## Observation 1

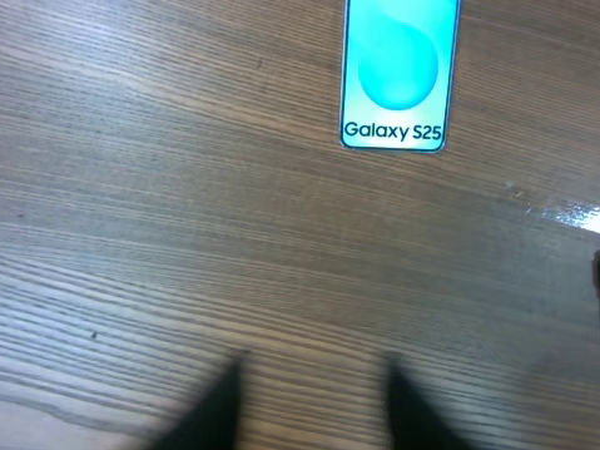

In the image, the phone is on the right.
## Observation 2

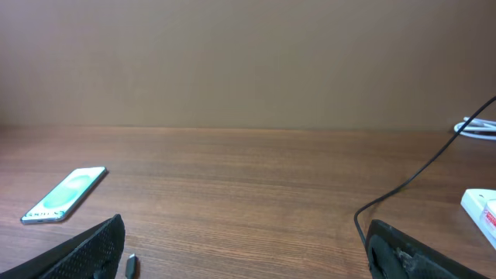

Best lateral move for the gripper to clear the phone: right.
